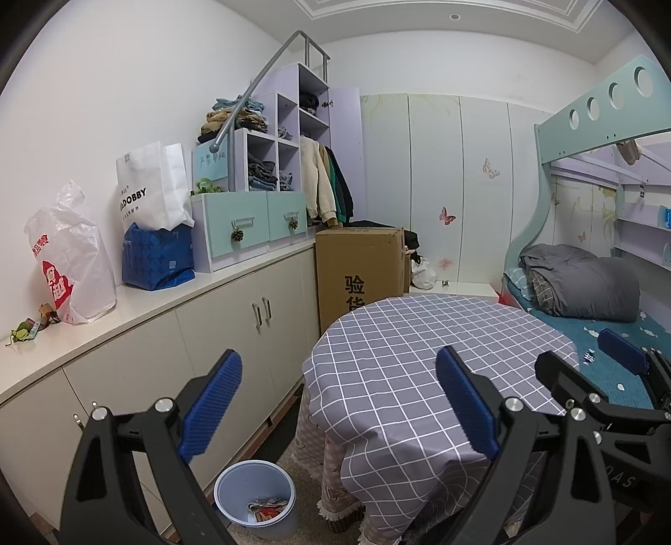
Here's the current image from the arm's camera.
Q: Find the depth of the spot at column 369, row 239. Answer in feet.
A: 4.2 ft
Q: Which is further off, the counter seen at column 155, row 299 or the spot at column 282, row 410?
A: the spot at column 282, row 410
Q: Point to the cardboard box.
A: column 361, row 268
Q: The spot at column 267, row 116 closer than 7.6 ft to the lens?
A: yes
